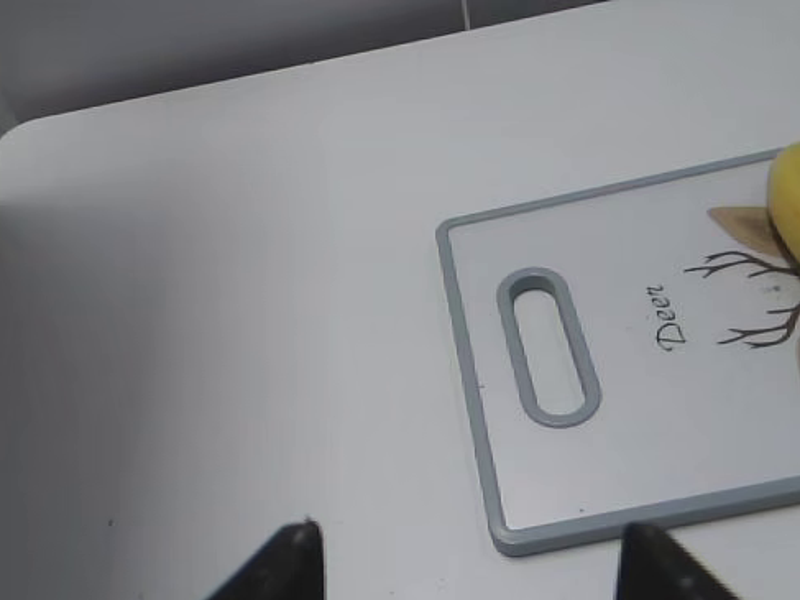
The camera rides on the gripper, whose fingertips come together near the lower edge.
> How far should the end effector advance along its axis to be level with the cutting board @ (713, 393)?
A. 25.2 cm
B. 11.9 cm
A.
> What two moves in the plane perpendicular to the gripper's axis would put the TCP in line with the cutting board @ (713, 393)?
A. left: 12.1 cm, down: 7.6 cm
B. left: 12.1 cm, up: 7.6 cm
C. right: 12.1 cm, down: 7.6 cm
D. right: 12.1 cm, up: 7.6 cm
C.
